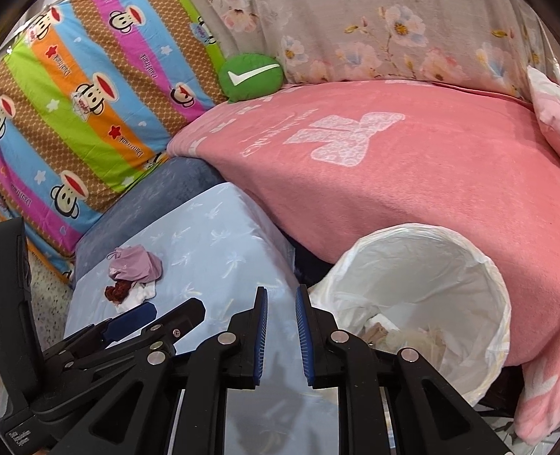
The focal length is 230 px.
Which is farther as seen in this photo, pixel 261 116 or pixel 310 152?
pixel 261 116

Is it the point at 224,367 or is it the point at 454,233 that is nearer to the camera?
the point at 224,367

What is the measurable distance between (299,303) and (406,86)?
2.779 feet

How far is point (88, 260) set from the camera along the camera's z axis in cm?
61.0

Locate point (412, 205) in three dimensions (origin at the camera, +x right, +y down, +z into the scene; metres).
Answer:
(0.184, -0.033, 0.281)

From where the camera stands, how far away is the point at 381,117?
47.3cm

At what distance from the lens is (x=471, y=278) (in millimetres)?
222

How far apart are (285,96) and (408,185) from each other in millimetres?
775

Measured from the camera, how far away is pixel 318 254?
527 mm

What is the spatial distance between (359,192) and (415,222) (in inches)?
3.88

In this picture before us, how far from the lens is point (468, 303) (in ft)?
0.764

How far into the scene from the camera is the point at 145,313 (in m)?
0.170

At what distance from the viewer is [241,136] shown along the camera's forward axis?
65.0 centimetres

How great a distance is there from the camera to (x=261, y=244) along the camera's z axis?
37.8cm

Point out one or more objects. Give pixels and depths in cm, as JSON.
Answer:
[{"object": "lined bin", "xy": [426, 287], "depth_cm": 31.8}]

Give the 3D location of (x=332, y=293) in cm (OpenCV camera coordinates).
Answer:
(6.2, 7.7, 26.0)

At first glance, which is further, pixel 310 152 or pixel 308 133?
pixel 308 133

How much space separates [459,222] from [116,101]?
1.216 meters
